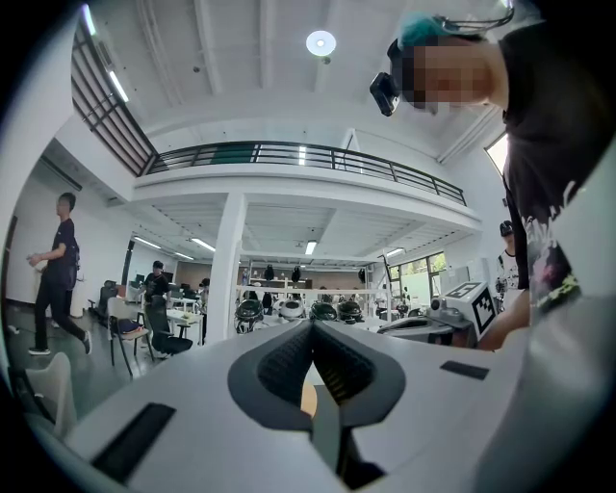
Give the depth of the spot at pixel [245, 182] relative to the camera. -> 1.82 meters.
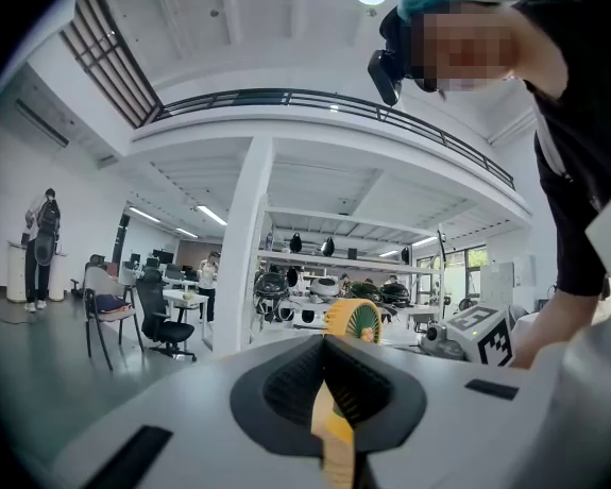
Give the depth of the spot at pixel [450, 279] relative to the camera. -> 4.28 meters.
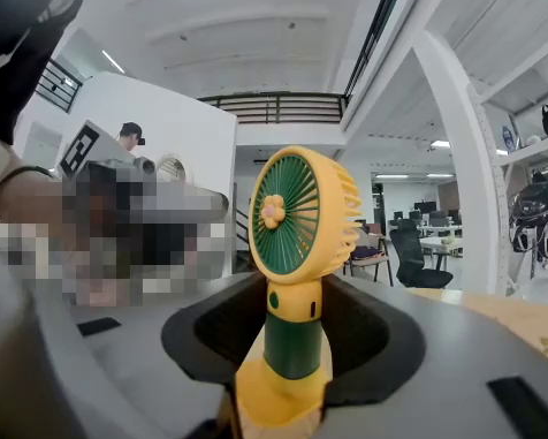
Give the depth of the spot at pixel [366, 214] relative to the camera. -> 3.97 meters.
